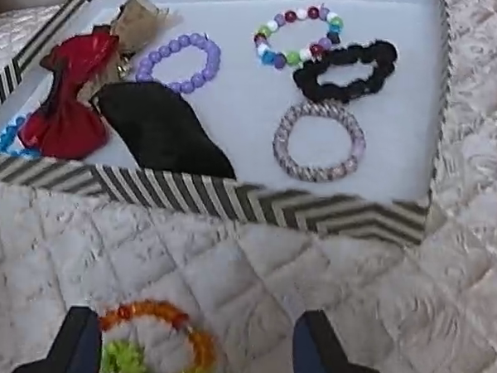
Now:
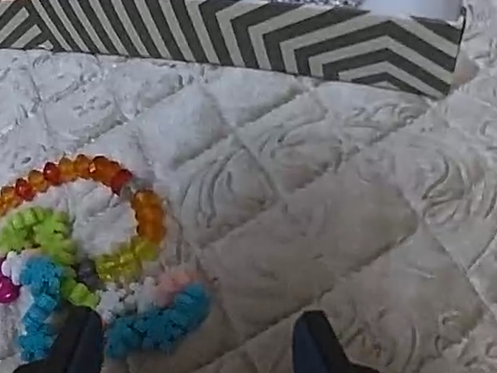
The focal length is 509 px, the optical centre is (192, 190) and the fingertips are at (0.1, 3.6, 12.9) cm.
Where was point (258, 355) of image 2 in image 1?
out of view
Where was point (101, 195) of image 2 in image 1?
[163, 328]
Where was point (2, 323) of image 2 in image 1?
out of view
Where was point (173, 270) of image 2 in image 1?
out of view
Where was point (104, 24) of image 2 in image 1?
[156, 189]
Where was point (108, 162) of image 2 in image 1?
[169, 307]
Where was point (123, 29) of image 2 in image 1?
[172, 194]
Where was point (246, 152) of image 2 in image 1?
[271, 297]
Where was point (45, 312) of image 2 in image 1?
out of view
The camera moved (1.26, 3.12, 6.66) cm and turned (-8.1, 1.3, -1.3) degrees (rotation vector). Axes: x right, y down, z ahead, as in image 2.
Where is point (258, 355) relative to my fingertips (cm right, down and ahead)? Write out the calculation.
In image 1: out of view, so can't triangulate
Depth ~ 13.6 cm
Right of the camera ~ 1.8 cm
Down from the camera ~ 4.6 cm
Offset = (right, down, depth) - fingertips = (1.8, 4.6, 13.6) - (0.1, 3.6, 12.9) = (1.7, 1.0, 0.7) cm
Between the fingers? maybe
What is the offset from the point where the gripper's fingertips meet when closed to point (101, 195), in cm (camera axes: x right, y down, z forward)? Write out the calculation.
In image 1: (163, 328)
Lens distortion: too large to triangulate
Depth ~ 18.2 cm
Right of the camera = (x - centre x) * depth / focal length = (101 - 192) * 18.2 / 509 = -3.3 cm
Down from the camera = (y - centre y) * depth / focal length = (195 - 190) * 18.2 / 509 = 0.2 cm
Offset = (right, down, depth) - fingertips = (-3.3, 0.2, 18.2) - (0.1, 3.6, 12.9) = (-3.4, -3.4, 5.3) cm
Between the fingers? no
